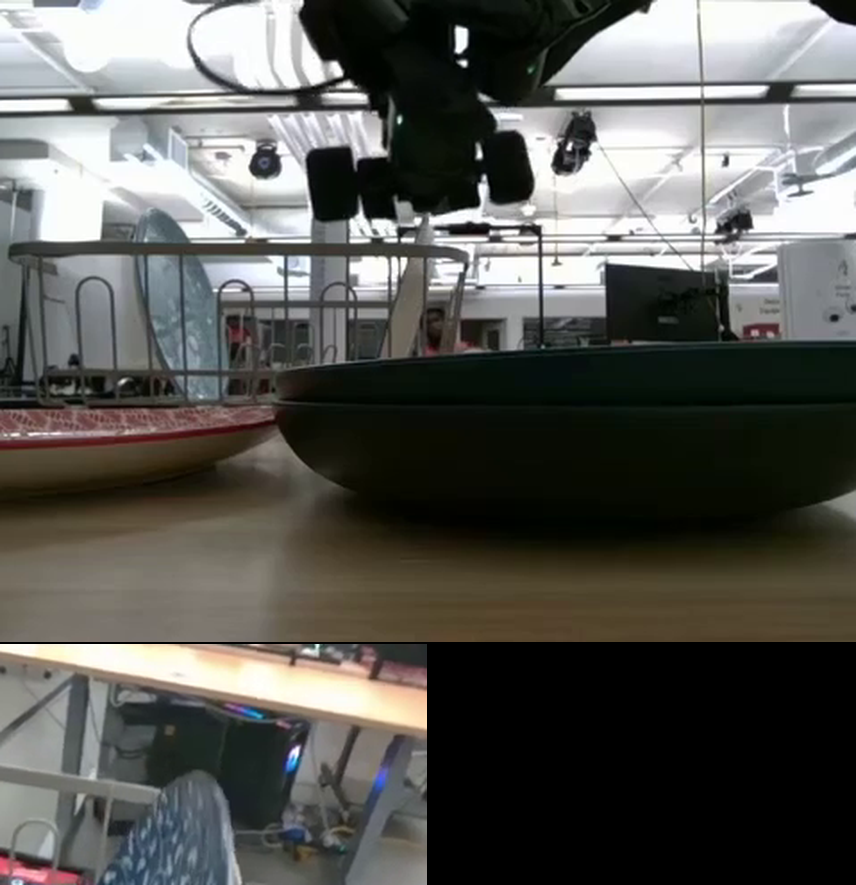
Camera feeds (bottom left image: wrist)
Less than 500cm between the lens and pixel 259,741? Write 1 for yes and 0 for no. 1
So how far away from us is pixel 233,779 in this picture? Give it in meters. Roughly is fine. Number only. 2.37
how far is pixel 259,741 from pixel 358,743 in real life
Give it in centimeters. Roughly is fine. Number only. 92
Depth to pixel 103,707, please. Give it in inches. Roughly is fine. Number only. 85
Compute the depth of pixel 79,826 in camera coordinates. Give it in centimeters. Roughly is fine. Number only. 216
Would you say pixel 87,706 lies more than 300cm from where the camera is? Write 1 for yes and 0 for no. 0
